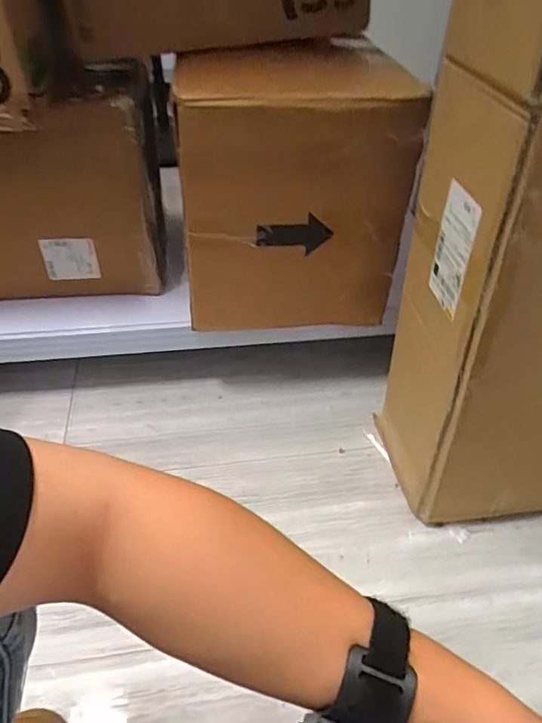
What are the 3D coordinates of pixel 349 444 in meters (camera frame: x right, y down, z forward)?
(0.127, 0.133, 0.833)

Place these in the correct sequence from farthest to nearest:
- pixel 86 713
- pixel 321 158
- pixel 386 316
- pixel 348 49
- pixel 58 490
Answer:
1. pixel 386 316
2. pixel 348 49
3. pixel 321 158
4. pixel 86 713
5. pixel 58 490

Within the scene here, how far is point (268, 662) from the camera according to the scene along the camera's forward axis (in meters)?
0.246

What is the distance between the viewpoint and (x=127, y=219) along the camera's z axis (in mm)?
824

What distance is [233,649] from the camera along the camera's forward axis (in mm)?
248

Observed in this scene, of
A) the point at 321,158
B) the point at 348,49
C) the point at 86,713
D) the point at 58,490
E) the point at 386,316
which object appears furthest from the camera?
the point at 386,316

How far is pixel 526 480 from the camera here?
2.252 ft

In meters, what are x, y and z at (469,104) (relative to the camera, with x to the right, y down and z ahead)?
(0.221, -0.286, 0.578)

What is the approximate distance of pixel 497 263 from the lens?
0.470 meters

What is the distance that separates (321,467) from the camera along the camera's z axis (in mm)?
798

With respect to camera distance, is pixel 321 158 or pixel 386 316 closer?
pixel 321 158

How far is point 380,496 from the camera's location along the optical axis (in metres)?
0.766

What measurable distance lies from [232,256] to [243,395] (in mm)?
273

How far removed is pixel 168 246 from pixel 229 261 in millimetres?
190

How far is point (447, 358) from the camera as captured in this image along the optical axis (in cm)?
69.5

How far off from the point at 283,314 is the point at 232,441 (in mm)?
216

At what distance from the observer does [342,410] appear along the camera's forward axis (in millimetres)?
885

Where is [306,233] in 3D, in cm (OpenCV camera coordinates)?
(4.8, -17.3, 70.2)

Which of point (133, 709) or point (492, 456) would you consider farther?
point (492, 456)

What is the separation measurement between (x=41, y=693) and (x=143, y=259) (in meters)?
0.612

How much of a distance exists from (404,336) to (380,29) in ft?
1.444

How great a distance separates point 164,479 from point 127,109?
0.587m

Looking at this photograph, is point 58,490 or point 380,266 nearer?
point 58,490
